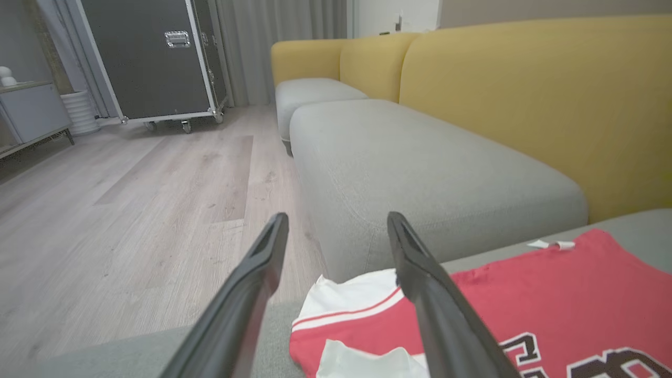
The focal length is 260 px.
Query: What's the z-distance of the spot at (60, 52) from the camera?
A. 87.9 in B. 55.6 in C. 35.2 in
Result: A
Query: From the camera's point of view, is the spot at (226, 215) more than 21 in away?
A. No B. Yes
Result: B
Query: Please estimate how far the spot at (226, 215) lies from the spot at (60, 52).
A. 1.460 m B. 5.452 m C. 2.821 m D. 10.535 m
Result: C
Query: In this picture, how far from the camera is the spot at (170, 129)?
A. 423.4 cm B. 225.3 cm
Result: B
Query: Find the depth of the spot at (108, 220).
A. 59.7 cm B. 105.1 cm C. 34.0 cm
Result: B
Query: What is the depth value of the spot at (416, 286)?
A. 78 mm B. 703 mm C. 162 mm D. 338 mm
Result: A
